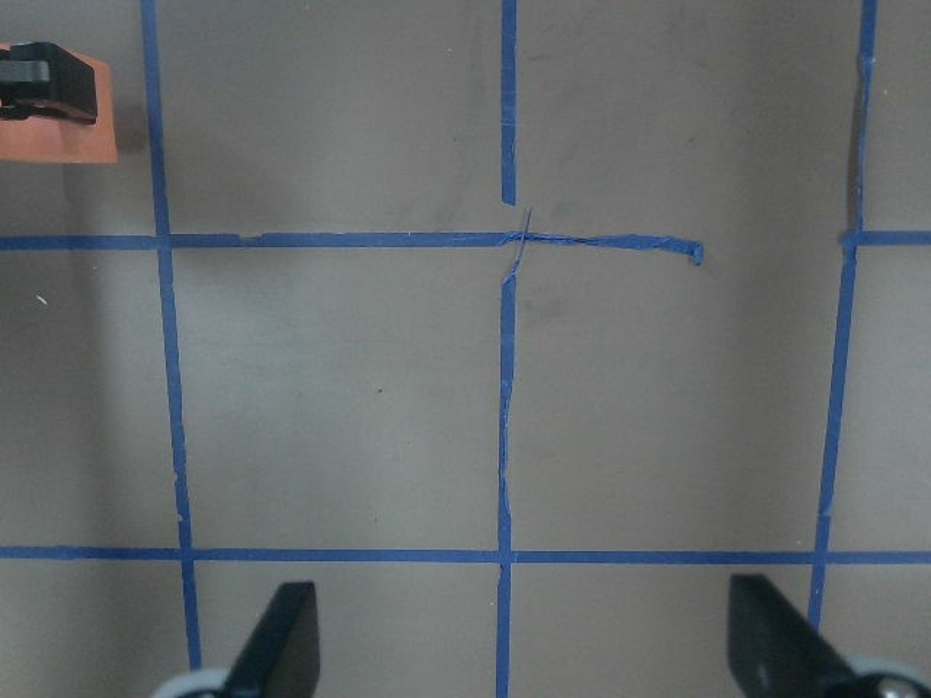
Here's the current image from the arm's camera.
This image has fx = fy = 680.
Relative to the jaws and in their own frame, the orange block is 28 cm left, 16 cm up and 26 cm forward.
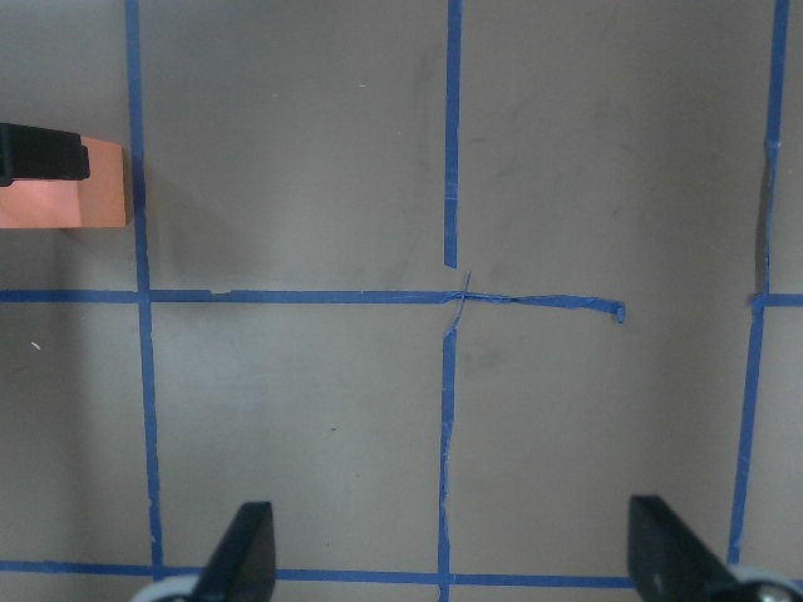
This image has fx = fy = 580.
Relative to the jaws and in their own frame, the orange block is 24 cm left, 10 cm up and 27 cm forward.
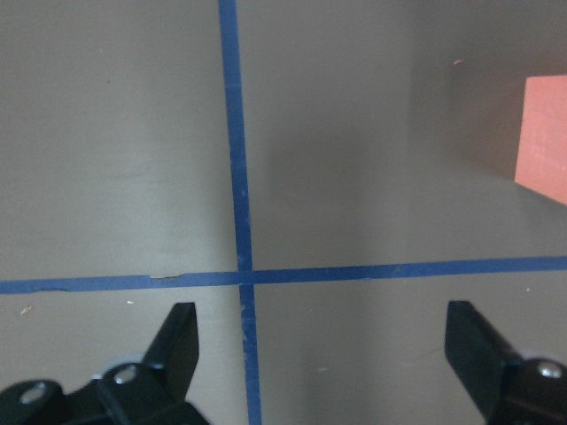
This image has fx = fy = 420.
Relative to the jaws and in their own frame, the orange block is 13 cm right, 5 cm up and 9 cm forward.
